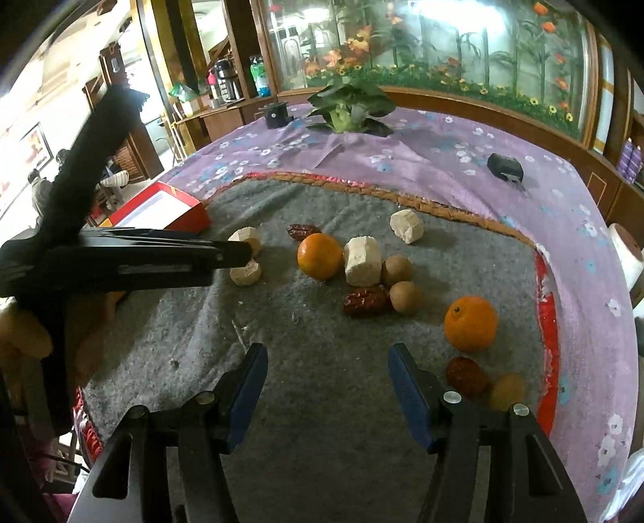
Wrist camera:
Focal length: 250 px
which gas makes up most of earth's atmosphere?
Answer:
nitrogen
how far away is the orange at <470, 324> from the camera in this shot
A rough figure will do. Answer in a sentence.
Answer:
That's 12 centimeters.
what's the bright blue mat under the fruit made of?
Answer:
the mat is grey, not blue, and looks like felt
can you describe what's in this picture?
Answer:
black gripper jaws reach over a round table with a purple cloth and a grey mat, where oranges, dried dates and other small round and pale chunky items are scattered, with a leafy green plant at the back.
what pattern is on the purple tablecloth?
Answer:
small white and blue flowers
